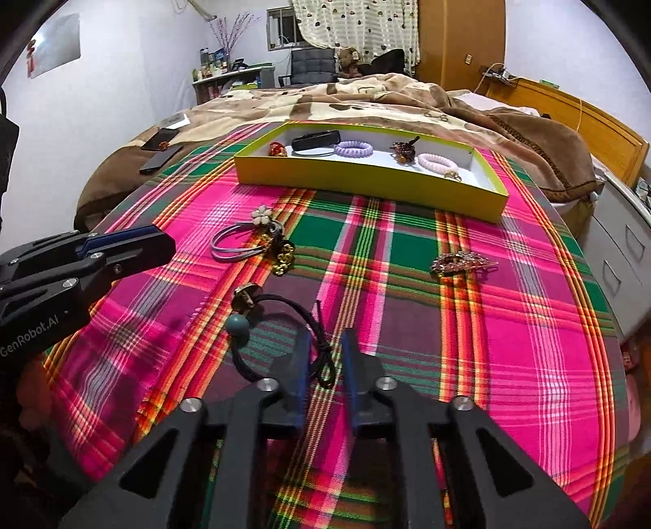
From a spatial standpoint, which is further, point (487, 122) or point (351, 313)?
point (487, 122)

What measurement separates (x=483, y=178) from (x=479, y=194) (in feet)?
0.285

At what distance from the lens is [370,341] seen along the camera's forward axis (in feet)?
0.420

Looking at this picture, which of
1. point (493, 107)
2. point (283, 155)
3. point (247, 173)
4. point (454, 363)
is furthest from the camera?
point (493, 107)

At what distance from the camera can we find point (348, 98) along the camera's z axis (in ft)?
3.031

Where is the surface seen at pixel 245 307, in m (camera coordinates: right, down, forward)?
(-0.044, 0.019, 0.136)

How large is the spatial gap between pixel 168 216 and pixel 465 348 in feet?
0.915

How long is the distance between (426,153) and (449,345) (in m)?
0.282

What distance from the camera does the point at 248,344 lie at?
12.7 centimetres

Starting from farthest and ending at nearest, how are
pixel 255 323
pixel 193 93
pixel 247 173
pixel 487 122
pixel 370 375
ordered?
pixel 193 93 > pixel 487 122 > pixel 247 173 > pixel 255 323 > pixel 370 375

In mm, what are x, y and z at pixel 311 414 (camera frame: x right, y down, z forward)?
(-6, 65, 101)

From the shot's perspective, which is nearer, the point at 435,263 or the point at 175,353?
the point at 175,353

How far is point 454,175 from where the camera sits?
0.848 ft

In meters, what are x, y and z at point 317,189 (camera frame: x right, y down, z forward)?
(-0.006, -0.081, 0.236)

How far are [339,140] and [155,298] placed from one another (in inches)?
11.22

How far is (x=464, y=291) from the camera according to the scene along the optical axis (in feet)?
0.485

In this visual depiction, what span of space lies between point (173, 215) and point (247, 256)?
0.119 meters

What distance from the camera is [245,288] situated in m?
0.133

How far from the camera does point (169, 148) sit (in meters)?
0.580

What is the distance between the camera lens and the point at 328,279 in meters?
0.158

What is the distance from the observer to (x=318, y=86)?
1057 mm

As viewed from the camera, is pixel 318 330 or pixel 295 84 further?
pixel 295 84

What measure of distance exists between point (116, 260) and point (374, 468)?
0.150 metres
